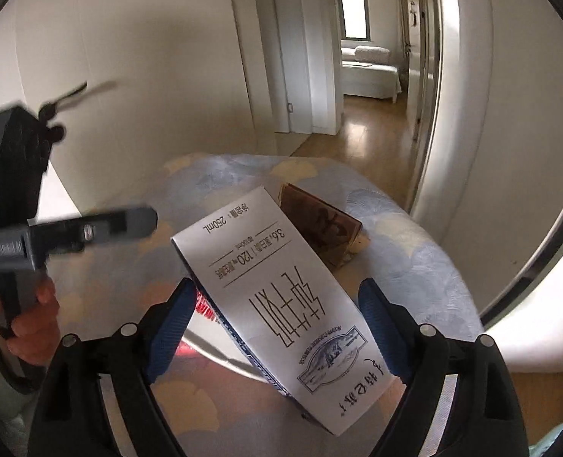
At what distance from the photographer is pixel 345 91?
9.604 ft

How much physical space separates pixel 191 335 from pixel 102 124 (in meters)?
0.58

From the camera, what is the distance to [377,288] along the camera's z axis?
96 mm

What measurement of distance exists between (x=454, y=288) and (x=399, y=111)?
10.522 ft

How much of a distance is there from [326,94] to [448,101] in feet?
5.04

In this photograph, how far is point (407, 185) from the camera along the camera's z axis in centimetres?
148.1

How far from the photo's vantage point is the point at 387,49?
2880mm

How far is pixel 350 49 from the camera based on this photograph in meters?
3.18

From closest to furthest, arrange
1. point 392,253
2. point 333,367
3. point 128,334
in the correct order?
point 128,334
point 333,367
point 392,253

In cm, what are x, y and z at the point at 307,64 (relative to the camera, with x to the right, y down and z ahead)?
(23.6, -143.8, 167.9)

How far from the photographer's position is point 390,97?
2.83m

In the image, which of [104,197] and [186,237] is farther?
[104,197]

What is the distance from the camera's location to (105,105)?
40.3 centimetres

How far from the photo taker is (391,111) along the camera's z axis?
8.348 ft

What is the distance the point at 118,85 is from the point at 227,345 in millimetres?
646

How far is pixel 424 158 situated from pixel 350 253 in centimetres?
80.9

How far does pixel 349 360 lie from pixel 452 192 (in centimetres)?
95.0

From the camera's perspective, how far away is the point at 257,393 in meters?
0.12

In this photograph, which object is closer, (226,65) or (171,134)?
(171,134)

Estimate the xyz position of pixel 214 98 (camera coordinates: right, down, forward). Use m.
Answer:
(-0.247, -0.482, 0.749)

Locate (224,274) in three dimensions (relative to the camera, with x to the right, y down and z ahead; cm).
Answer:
(-2.4, 2.0, 9.6)

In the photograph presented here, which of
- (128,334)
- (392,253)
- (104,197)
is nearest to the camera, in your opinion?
(128,334)

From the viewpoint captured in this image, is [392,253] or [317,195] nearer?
[392,253]
